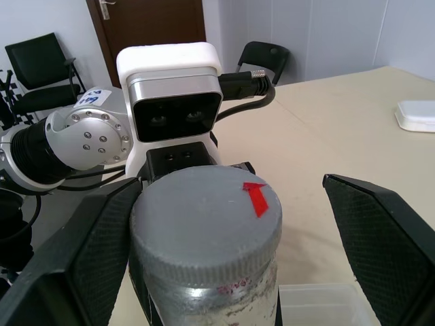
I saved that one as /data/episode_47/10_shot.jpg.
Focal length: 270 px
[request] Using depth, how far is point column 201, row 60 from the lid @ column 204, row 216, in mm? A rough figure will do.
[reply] 84 millimeters.
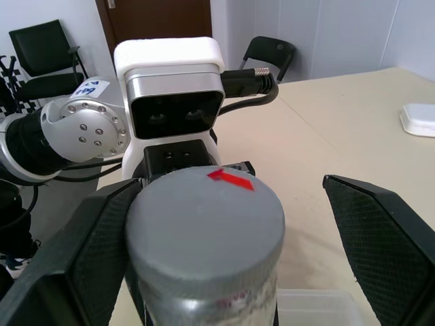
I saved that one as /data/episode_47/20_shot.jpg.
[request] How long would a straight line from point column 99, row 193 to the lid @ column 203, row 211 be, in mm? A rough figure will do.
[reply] 30 millimeters.
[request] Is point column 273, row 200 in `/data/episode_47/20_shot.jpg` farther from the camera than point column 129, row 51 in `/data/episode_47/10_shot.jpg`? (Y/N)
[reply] N.
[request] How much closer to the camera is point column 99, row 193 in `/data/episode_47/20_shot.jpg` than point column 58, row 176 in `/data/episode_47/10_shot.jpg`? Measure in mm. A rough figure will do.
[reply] 166 millimeters.
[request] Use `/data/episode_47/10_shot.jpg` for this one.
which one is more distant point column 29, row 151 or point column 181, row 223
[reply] Point column 29, row 151.
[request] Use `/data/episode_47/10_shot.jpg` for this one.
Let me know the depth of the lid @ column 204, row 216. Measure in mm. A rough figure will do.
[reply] 79 millimeters.
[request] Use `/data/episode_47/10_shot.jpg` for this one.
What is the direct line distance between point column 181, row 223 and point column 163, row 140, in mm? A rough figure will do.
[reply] 84 millimeters.
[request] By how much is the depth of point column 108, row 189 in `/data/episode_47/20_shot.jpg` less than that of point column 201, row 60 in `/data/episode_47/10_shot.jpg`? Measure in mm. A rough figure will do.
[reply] 50 millimeters.
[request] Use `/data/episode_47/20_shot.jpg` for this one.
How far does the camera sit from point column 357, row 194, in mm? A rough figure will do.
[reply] 80 millimeters.
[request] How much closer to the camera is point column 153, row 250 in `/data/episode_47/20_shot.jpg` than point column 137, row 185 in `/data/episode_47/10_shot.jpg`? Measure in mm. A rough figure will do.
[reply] 23 millimeters.
